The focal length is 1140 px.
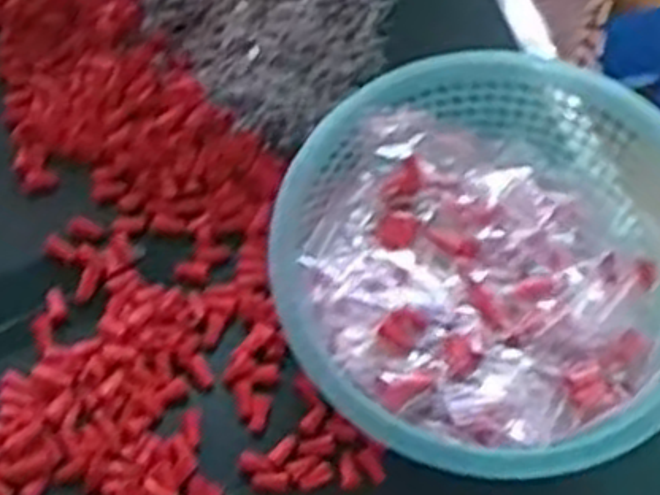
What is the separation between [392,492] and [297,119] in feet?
0.889

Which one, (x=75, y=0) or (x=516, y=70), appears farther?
(x=75, y=0)

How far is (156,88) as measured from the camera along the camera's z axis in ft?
2.688

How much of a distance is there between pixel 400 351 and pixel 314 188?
0.125m

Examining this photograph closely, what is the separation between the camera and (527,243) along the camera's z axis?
727 millimetres

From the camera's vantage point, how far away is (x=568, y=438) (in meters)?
0.664

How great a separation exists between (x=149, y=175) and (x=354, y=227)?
164 millimetres

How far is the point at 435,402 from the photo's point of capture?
0.668 m

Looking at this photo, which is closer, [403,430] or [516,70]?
[403,430]

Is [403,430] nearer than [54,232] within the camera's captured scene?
Yes

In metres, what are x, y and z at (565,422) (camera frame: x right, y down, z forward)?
(0.141, 0.105, 0.677)

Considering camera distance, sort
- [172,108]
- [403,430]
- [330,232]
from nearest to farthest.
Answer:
[403,430] → [330,232] → [172,108]

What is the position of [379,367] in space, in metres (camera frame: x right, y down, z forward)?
(0.030, 0.072, 0.685)

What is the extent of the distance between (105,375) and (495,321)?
256mm

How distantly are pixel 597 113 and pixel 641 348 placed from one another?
0.166 meters

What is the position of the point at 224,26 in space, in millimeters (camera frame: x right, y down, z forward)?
(-79, -166, 854)

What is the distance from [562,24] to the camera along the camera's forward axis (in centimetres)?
124.8

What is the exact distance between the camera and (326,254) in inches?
28.85

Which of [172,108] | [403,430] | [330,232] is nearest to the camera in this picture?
[403,430]

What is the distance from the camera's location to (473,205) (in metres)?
0.731

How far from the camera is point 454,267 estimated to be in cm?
70.2

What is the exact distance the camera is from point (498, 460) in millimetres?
656

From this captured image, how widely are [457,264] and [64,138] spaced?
0.311 meters
